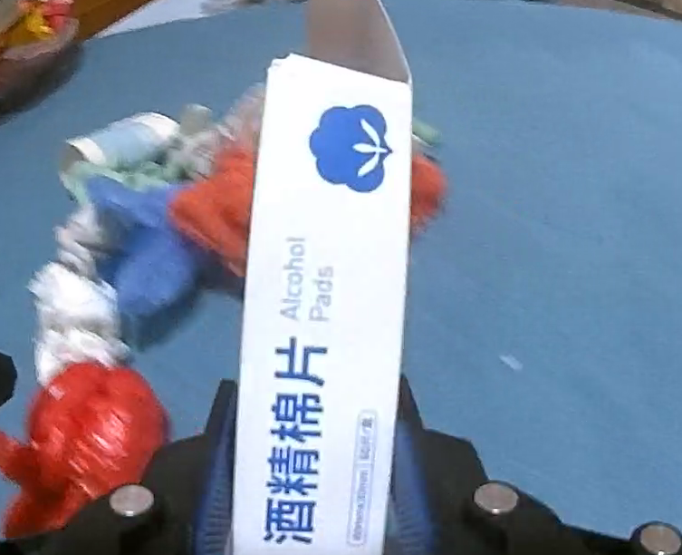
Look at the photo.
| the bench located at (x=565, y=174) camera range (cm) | 29.9 |
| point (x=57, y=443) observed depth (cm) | 18.7 |
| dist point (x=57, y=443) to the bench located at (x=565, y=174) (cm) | 29.0 |
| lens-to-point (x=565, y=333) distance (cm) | 22.4 |
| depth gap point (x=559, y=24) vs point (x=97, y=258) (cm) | 17.0 |
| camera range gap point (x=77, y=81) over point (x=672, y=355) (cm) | 41.6 |
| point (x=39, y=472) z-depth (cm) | 18.3 |
